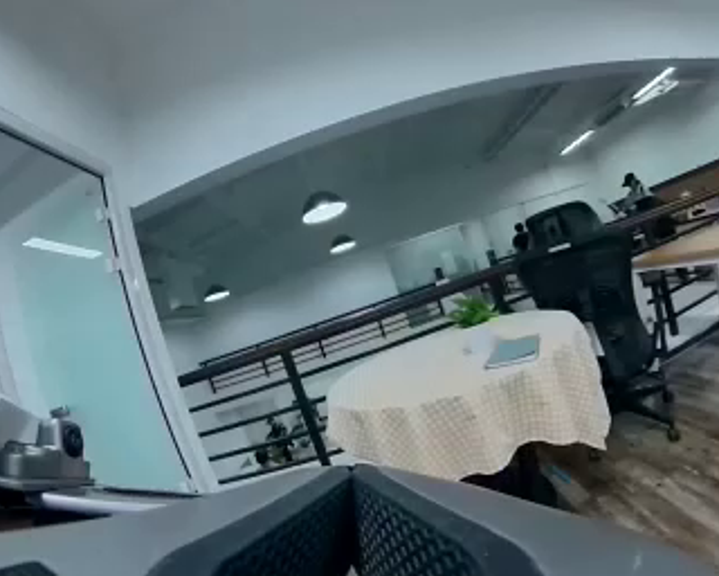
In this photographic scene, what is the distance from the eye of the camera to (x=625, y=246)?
1.093 meters

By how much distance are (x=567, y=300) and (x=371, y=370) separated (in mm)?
929

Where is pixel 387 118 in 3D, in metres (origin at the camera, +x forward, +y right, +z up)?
(2.041, 0.181, 1.085)

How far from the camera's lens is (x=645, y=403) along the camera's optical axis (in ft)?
4.582

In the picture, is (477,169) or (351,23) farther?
(477,169)

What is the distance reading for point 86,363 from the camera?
161.1 centimetres

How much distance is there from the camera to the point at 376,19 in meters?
1.946

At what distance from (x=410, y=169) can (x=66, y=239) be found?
16.248 ft

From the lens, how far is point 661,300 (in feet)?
4.195

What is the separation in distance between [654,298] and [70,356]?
122.77 inches

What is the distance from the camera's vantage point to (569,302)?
1.385 meters

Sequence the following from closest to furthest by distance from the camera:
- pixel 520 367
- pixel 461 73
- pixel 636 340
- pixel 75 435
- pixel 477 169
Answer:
pixel 75 435
pixel 520 367
pixel 636 340
pixel 461 73
pixel 477 169

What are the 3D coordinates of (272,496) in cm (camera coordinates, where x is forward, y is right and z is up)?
(8.0, -2.3, -5.6)

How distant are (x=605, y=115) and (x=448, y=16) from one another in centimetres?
464.5

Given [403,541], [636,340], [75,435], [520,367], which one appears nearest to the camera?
[403,541]

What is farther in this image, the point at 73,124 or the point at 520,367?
the point at 73,124

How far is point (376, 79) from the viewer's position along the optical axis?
1930mm

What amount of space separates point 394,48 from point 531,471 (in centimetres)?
241.0

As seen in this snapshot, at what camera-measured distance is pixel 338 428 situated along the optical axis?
3.485 ft

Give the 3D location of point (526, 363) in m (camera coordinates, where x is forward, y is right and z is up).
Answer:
(0.828, 0.441, -0.196)

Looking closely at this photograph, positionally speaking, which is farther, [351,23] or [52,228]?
[351,23]

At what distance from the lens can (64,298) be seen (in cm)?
160.5

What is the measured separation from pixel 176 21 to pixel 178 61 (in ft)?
1.297
